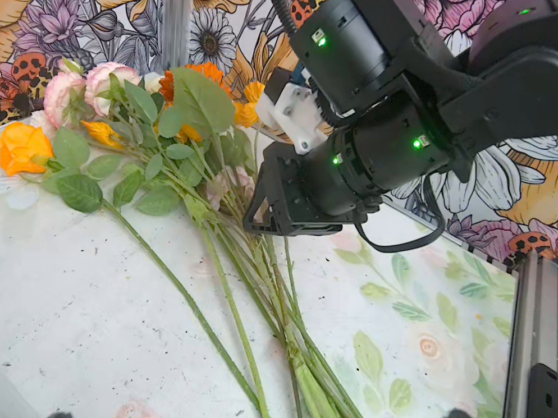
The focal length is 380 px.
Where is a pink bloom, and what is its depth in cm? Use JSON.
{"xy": [99, 79], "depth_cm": 49.1}
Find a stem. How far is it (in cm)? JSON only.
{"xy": [237, 374], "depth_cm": 36.0}
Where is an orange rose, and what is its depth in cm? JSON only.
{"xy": [23, 142], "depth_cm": 45.9}
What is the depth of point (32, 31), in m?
0.54
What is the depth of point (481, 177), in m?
0.58
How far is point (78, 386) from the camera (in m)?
0.33
